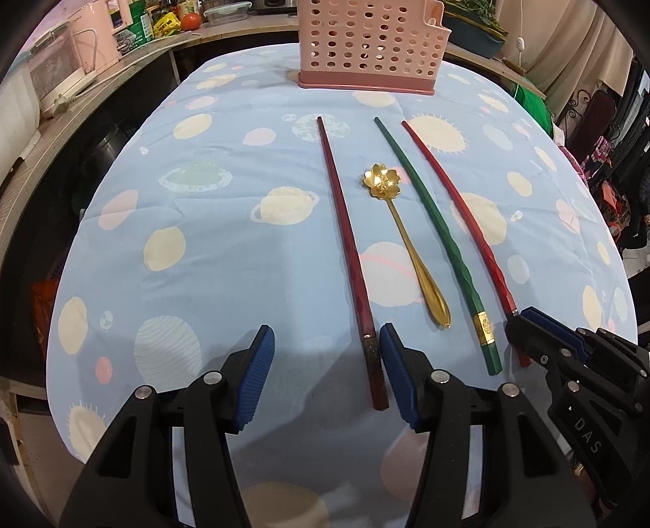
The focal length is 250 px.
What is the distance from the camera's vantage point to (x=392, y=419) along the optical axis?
106 mm

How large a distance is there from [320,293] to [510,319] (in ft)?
0.403

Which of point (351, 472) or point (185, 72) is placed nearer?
point (351, 472)

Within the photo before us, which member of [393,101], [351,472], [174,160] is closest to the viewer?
[351,472]

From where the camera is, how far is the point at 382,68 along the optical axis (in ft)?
0.757

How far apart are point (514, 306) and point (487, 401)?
4.03 inches

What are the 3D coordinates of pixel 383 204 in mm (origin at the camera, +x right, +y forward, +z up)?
(40, 167, 41)

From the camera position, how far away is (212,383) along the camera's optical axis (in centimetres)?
7.1

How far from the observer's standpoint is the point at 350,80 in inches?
9.67

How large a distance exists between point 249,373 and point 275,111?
24.3cm

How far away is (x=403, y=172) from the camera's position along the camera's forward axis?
0.603 feet

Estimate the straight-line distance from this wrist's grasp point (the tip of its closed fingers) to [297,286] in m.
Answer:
0.028

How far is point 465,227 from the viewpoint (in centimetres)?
16.2

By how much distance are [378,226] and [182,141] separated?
0.208m

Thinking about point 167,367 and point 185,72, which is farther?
point 185,72

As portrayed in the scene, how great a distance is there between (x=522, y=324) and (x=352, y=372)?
0.107 meters

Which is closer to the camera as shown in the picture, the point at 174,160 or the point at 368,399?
the point at 368,399

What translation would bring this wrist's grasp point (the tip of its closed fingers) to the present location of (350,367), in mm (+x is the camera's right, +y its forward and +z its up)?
(13, -12, -18)

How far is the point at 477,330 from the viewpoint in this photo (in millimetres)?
127

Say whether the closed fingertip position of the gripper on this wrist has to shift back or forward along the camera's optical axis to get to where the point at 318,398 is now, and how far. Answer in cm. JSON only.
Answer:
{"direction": "back", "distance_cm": 1.9}

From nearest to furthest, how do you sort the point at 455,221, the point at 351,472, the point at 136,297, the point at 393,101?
the point at 351,472 → the point at 136,297 → the point at 455,221 → the point at 393,101

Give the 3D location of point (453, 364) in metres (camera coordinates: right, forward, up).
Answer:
(0.072, 0.119, -0.057)

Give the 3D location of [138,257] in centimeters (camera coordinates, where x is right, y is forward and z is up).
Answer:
(-13.3, 14.1, 0.4)

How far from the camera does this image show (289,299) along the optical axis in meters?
0.134

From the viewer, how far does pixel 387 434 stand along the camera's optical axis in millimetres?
103

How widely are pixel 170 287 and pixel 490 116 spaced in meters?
0.424

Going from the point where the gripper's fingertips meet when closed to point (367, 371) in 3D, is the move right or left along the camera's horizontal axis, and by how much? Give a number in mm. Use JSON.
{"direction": "right", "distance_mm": 21}
